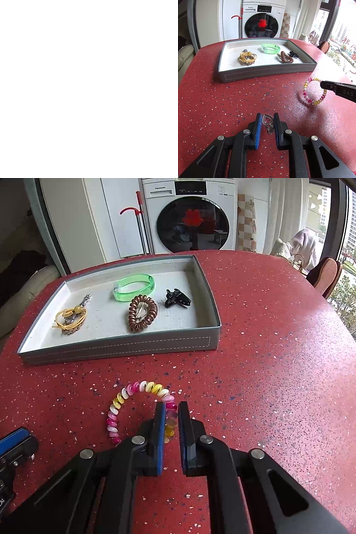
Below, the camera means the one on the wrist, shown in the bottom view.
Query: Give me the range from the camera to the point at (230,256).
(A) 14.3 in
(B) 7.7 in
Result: (A) 14.3 in
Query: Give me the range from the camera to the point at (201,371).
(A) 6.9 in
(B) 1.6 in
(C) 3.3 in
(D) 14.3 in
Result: (A) 6.9 in
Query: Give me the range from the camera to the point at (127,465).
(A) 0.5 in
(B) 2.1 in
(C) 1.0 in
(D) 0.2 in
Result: (B) 2.1 in
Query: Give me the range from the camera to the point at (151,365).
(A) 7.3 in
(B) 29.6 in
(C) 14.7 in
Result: (A) 7.3 in
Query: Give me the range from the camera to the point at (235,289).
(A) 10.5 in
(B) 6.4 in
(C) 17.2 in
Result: (A) 10.5 in
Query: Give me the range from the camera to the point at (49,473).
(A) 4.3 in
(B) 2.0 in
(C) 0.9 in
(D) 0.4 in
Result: (A) 4.3 in
